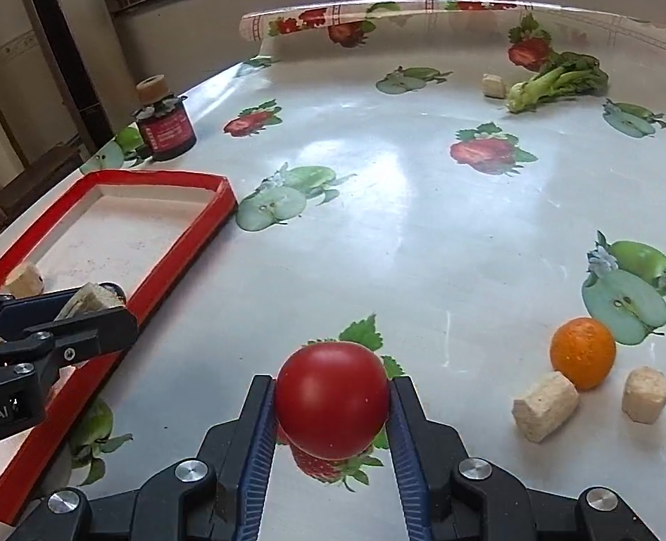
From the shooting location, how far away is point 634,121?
0.357 m

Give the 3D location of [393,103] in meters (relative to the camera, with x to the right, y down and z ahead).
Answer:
(0.066, -0.182, 0.445)

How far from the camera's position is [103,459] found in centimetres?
20.5

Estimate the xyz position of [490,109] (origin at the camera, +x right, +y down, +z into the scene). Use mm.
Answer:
(163, -167, 407)

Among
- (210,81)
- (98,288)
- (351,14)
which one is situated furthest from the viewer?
(210,81)

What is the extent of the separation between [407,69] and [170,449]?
0.511 metres

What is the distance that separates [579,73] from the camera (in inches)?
15.41

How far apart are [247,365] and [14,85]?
2273mm

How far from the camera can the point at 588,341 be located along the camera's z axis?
0.583ft

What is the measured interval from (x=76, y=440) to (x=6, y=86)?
2.214 metres

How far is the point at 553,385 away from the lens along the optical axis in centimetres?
17.1

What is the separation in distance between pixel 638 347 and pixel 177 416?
10.26 inches

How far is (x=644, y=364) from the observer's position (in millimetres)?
188

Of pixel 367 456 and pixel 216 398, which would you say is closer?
pixel 367 456

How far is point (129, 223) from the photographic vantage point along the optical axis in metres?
0.365

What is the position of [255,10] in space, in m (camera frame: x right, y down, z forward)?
(-0.295, -1.004, 1.441)

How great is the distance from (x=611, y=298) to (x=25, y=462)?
35.5 centimetres

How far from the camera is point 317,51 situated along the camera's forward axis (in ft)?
1.965

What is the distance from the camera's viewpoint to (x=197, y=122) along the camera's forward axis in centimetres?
51.4

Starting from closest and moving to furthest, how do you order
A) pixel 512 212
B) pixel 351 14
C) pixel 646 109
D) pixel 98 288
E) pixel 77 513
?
pixel 77 513 → pixel 98 288 → pixel 512 212 → pixel 646 109 → pixel 351 14

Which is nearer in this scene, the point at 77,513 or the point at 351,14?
the point at 77,513

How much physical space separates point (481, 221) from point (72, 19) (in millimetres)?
1978

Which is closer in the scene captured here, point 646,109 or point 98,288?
point 98,288
